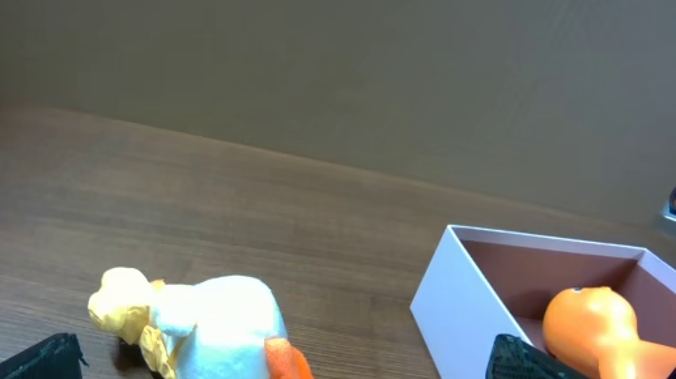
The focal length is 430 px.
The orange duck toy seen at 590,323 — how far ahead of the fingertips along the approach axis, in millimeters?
approx. 182 mm
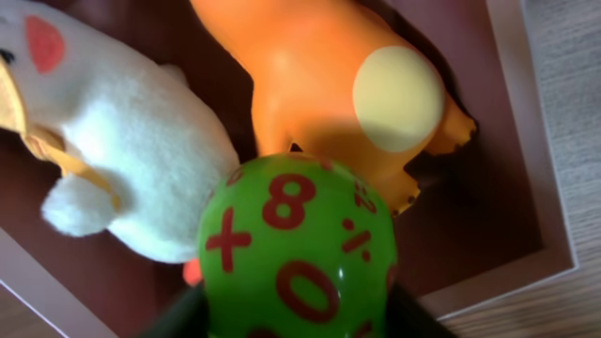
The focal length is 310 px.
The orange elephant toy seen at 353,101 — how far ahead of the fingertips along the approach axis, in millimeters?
approx. 39 mm
